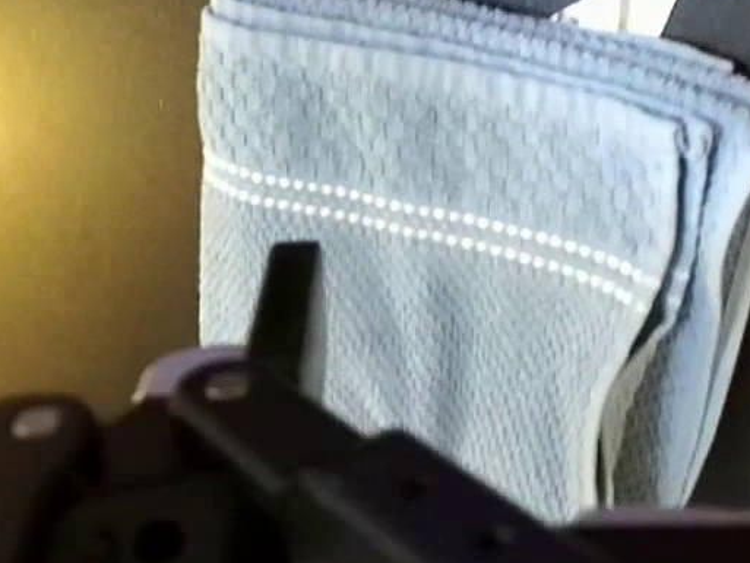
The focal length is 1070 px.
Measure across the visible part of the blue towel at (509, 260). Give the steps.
True span ≈ 20.9 cm
Edges: (202, 198), (747, 309)
Span in the image = sqrt((747 - 202)^2 + (309 - 198)^2) = 556 px
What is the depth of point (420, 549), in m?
0.084
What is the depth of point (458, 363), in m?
0.397
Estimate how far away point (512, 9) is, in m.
0.380
